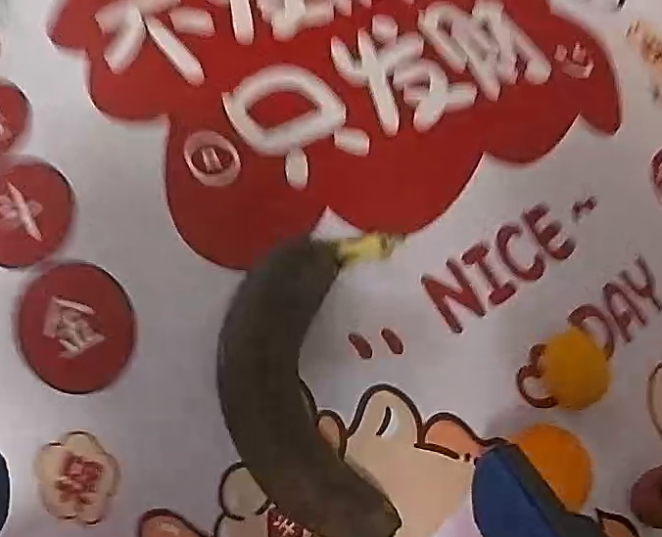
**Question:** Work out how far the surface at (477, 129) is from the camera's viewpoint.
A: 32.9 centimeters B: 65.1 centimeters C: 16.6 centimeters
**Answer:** A

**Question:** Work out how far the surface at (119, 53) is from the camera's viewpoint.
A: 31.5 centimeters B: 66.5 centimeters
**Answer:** A

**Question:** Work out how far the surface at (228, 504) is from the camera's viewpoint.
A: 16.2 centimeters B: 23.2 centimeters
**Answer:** B

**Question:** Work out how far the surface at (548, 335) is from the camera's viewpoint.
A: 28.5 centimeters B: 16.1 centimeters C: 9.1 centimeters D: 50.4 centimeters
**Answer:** A

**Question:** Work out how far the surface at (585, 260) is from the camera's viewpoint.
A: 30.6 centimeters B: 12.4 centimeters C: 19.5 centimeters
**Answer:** A

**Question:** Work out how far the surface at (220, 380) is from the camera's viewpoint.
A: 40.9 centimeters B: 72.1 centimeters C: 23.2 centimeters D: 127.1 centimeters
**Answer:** C

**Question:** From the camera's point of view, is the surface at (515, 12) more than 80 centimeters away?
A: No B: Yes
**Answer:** A

